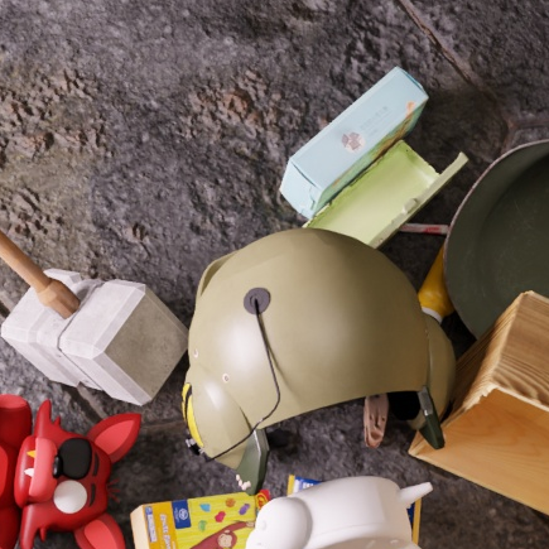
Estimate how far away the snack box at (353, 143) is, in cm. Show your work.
Edge pixels: (286, 199), (419, 83)
Actual size ≈ 18.9 cm
Size in pixels = √((419 − 286)² + (199 − 83)²) = 176 px
Focal length ≈ 1160 px
Depth = focal length × actual size / size in pixels = 1160 × 18.9 / 176 = 124.6 cm
